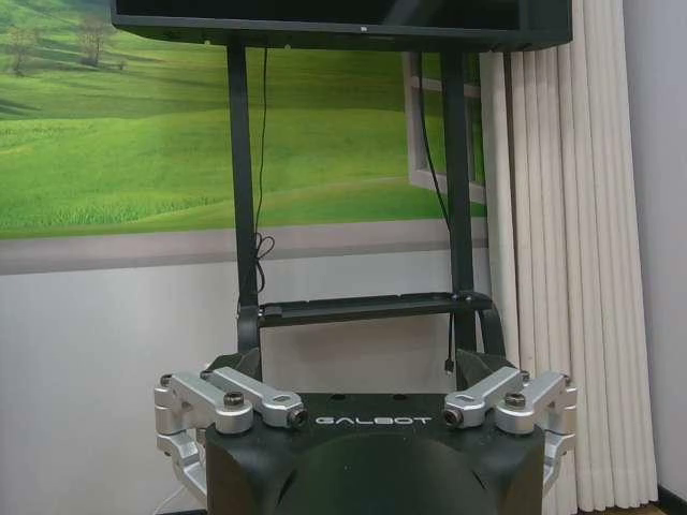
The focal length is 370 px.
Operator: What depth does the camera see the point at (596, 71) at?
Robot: approximately 82.3 centimetres
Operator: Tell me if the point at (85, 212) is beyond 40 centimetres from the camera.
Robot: yep
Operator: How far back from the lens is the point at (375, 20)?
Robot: approximately 68.6 centimetres
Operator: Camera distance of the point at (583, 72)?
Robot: approximately 82.0 centimetres
